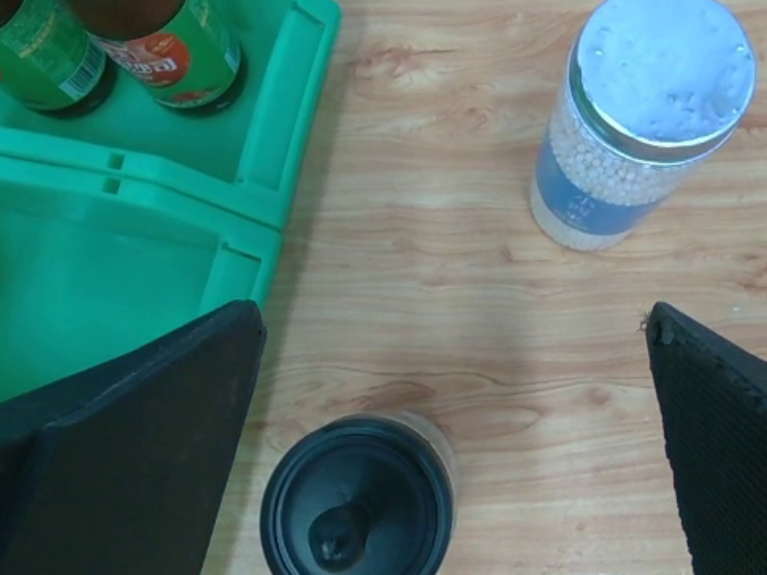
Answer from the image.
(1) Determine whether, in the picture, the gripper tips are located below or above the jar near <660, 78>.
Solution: The gripper tips appear below the jar near <660, 78> in the picture.
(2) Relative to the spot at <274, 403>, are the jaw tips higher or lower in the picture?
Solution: In the picture, the jaw tips appear higher than the spot at <274, 403>.
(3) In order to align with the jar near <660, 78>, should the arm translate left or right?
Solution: Looks like right.
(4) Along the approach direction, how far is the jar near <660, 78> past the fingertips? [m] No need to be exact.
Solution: The jar near <660, 78> is 0.09 meters ahead.
